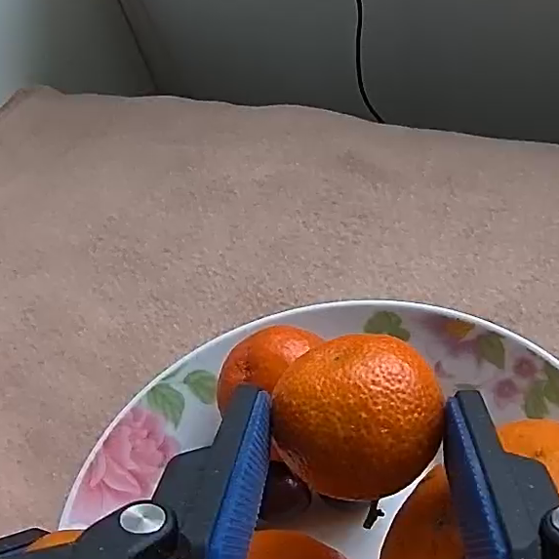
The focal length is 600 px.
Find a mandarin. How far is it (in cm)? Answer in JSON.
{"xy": [357, 412], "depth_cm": 11.3}
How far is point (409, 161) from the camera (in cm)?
29.5
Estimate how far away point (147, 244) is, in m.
0.290
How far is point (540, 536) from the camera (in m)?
0.076
